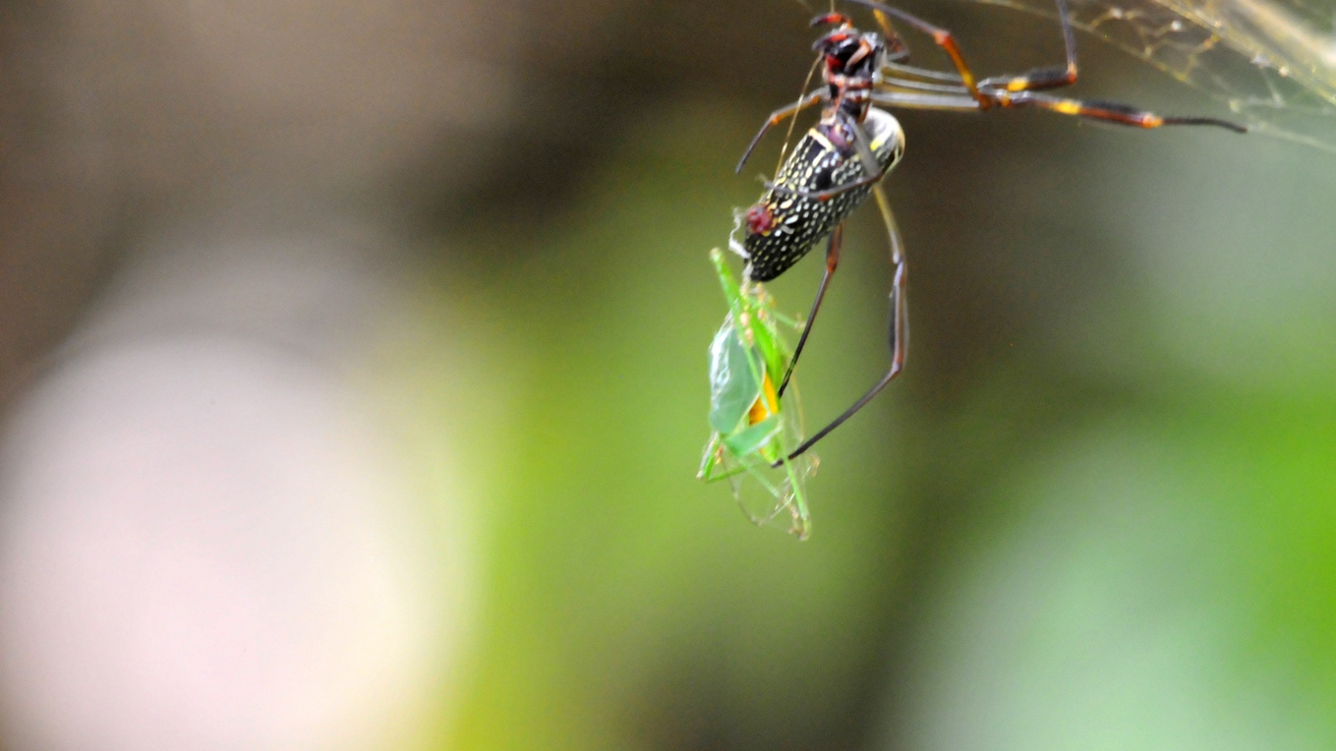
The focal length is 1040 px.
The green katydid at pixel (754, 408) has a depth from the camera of 108 mm.
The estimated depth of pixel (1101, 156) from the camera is 155 mm.
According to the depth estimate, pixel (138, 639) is 153 mm from the camera.
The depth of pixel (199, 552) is 155 mm.
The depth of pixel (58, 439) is 155 mm.
